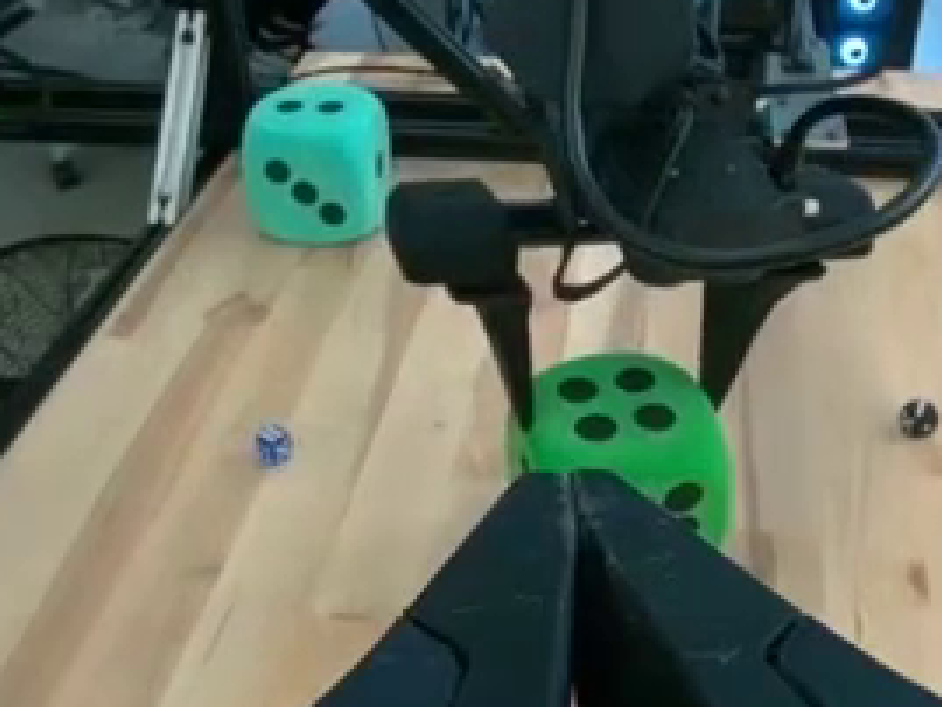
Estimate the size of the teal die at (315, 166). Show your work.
True size ≈ 10.0 cm
Edge pixels: (315, 85), (315, 243)
Size in pixels = 243 − 85 = 158 px
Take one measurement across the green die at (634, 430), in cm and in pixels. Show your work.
True size ≈ 8.4 cm
Edge pixels: (538, 396), (729, 465)
Size in pixels = √((729 − 538)² + (465 − 396)²) = 203 px
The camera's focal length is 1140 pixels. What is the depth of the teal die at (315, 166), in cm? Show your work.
Depth = focal length × true size / size in pixels = 1140 × 10.0 / 158 = 72.2 cm
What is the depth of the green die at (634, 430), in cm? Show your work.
Depth = focal length × true size / size in pixels = 1140 × 8.4 / 203 = 47.2 cm
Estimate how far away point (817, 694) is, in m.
0.065
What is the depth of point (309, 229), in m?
0.728
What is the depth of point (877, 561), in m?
0.501
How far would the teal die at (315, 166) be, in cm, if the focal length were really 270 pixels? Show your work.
Depth = focal length × true size / size in pixels = 270 × 10.0 / 158 = 17.1 cm
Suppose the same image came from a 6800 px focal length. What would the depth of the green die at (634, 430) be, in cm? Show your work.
Depth = focal length × true size / size in pixels = 6800 × 8.4 / 203 = 281.4 cm
